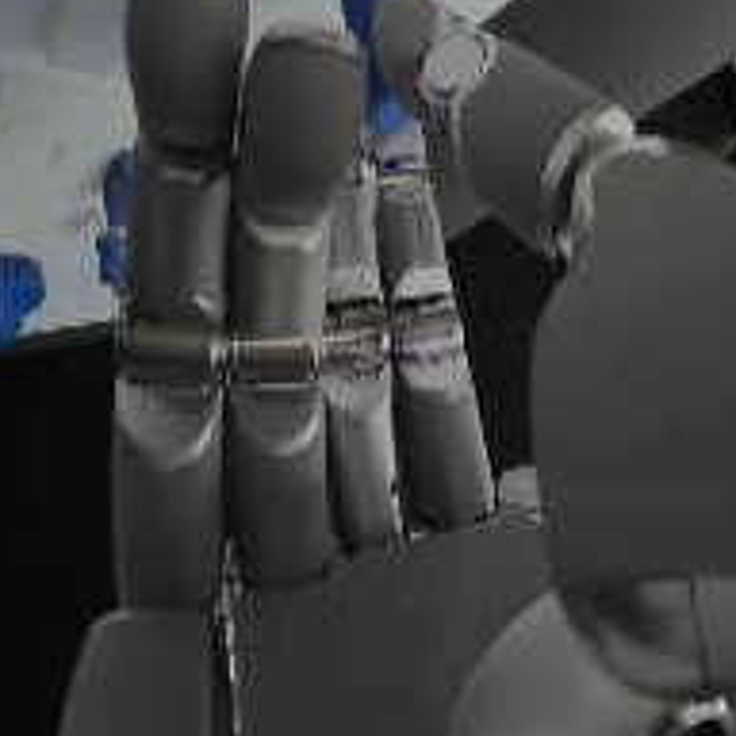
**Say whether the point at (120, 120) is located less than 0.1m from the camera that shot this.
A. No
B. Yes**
A

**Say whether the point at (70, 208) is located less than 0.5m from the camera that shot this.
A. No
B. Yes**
B

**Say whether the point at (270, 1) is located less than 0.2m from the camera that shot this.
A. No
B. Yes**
B

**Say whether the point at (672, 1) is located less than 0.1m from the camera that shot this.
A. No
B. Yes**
A

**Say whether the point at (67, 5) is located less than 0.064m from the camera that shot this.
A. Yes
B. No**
B

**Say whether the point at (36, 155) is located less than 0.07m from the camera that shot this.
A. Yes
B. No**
B

